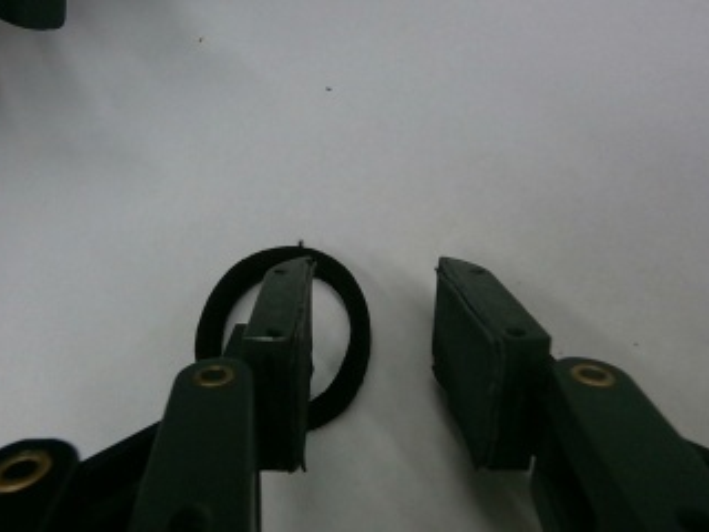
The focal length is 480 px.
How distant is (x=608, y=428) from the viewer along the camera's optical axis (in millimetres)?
58

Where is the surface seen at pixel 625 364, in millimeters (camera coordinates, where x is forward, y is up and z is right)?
(105, -21, 58)

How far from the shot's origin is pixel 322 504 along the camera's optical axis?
0.331 feet

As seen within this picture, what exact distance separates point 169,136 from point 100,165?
0.085 ft

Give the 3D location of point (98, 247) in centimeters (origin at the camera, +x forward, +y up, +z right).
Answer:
(14.5, 0.6, -7.9)

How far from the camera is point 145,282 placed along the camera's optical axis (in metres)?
0.136

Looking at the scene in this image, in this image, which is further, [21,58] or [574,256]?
[21,58]

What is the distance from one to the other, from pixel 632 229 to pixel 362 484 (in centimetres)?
8.8

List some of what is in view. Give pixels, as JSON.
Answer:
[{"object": "black ring", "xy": [353, 333]}]

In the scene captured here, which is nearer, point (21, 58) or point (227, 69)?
point (227, 69)

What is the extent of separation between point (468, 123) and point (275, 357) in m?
0.104

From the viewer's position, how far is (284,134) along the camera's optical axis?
155mm

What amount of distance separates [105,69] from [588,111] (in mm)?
179

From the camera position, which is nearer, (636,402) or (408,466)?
(636,402)

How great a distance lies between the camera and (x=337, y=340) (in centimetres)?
11.8

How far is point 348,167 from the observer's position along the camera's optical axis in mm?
144

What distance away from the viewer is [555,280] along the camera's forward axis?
117mm

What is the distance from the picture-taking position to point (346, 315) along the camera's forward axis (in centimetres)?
12.1
